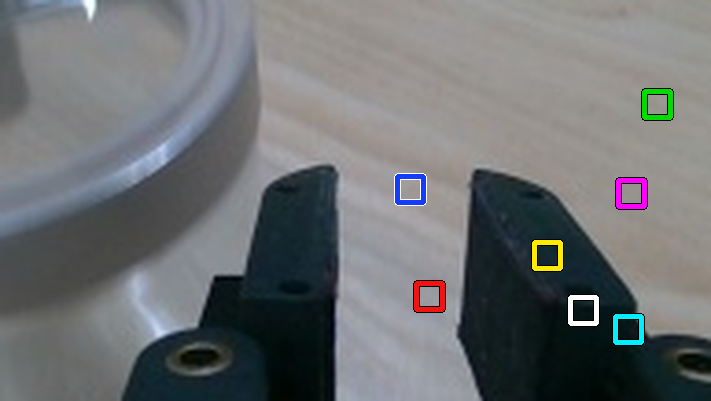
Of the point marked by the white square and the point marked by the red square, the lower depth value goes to the point marked by the white square.
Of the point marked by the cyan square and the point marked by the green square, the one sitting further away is the point marked by the green square.
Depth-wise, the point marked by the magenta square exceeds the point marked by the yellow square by fourteen centimetres.
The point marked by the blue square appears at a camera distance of twenty-two centimetres.
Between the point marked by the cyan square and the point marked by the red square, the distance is twelve centimetres.
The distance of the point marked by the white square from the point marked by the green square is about nineteen centimetres.
